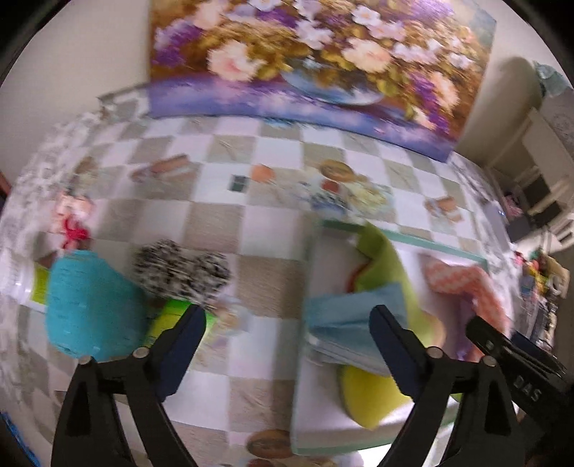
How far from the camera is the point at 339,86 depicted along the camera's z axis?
27.0 cm

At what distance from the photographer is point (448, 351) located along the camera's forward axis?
20.4cm

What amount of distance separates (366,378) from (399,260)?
11.2 centimetres

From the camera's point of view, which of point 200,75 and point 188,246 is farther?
point 200,75

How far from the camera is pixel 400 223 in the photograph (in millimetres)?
269

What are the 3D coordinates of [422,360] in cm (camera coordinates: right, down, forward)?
(5.3, 4.4, 6.6)

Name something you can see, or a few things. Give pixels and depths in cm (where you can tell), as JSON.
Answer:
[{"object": "leopard-print scrunchie", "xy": [179, 269], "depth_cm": 18.0}, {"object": "white bottle", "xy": [29, 287]}, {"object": "teal yarn ball", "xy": [90, 305]}]

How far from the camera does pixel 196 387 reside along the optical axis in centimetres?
16.7

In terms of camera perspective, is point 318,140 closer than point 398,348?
No

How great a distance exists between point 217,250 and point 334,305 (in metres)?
0.13

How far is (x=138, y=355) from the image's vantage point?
6.6 centimetres

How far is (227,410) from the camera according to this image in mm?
162

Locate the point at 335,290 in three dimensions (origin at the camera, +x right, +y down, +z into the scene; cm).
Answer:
(5.1, 4.5, 22.0)

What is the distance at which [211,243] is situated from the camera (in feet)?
0.74

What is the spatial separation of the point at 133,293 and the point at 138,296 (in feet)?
0.04

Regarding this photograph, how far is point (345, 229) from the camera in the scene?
228 millimetres

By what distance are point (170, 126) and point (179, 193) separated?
0.16m

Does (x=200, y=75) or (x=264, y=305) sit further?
(x=200, y=75)
